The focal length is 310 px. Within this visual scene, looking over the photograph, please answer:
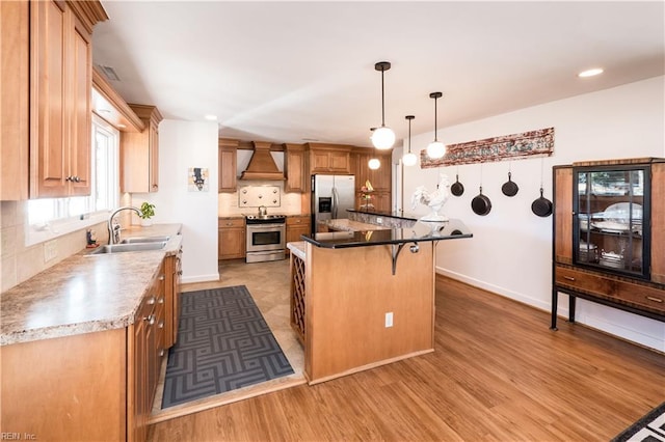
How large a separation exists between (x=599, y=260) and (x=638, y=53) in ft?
5.67

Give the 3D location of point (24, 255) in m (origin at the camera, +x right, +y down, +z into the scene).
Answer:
(-1.69, 0.19, 1.72)

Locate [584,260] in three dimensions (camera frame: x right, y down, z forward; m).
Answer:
(2.40, 0.38, 2.98)

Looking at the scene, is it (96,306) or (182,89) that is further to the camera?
(182,89)

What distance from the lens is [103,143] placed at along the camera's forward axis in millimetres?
3557

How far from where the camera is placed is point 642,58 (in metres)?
2.47

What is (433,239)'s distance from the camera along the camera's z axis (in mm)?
2430

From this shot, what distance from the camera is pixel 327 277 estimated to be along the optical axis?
2340mm

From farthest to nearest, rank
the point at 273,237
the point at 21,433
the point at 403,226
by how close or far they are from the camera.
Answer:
the point at 273,237 → the point at 403,226 → the point at 21,433

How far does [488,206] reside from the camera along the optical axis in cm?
443

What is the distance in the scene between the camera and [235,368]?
97.5 inches

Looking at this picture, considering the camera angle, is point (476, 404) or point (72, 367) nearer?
point (72, 367)

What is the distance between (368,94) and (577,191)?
2.25m

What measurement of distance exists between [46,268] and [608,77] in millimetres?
4682

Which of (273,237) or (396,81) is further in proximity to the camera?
(273,237)

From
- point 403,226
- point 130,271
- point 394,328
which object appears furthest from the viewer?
point 403,226

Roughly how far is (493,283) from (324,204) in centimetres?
360

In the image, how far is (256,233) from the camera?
6258mm

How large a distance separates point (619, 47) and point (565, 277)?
203 cm

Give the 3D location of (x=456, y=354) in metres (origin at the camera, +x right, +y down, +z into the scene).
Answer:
(1.08, 1.16, 2.73)

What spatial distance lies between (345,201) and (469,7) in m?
5.23

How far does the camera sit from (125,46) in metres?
2.27

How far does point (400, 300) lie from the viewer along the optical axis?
264cm
